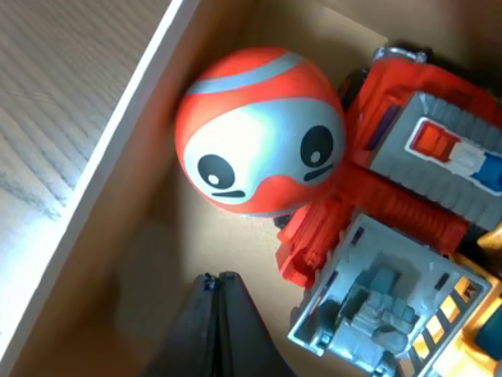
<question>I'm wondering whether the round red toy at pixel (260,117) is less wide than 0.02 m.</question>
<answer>no</answer>
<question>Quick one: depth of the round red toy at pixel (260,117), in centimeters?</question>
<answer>11.5</answer>
